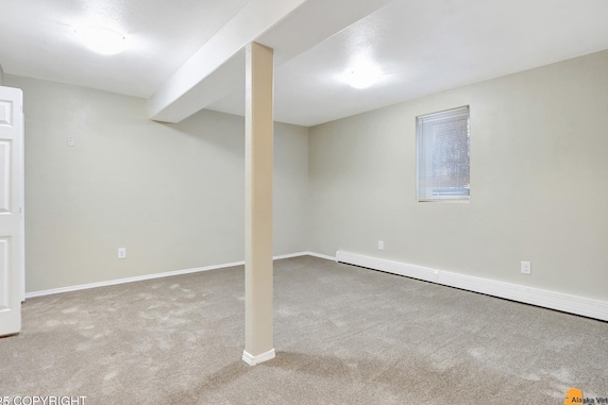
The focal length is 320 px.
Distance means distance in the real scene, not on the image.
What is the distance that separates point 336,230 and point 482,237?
7.78ft

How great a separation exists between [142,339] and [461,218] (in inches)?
137

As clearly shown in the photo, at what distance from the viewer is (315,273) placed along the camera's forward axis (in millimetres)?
4566

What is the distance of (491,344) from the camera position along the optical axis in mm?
2370

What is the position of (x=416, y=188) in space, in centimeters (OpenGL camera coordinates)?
(151, 19, -429)

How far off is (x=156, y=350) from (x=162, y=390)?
54 cm

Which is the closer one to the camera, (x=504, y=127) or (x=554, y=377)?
(x=554, y=377)

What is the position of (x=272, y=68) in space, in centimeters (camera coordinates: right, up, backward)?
(-21, 93, -221)

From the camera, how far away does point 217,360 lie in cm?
216

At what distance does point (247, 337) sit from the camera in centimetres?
218

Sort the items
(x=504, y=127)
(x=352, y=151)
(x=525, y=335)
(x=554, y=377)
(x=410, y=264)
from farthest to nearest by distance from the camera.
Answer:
(x=352, y=151), (x=410, y=264), (x=504, y=127), (x=525, y=335), (x=554, y=377)

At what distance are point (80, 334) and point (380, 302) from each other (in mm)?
2660

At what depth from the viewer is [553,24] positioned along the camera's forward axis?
2.36m

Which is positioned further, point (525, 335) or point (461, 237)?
point (461, 237)

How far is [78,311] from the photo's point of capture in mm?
3137

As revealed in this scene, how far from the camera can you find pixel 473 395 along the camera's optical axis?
5.80ft

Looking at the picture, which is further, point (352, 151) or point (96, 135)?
point (352, 151)

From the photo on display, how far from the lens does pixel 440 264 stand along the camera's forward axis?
402 centimetres

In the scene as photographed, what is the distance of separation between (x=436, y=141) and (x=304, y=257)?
292 cm

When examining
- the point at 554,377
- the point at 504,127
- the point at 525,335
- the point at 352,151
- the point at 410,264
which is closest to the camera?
the point at 554,377

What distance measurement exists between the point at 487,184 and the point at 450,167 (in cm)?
51

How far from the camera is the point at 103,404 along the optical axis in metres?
1.74

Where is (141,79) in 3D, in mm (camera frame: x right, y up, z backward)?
(-1802, 1376, -3594)
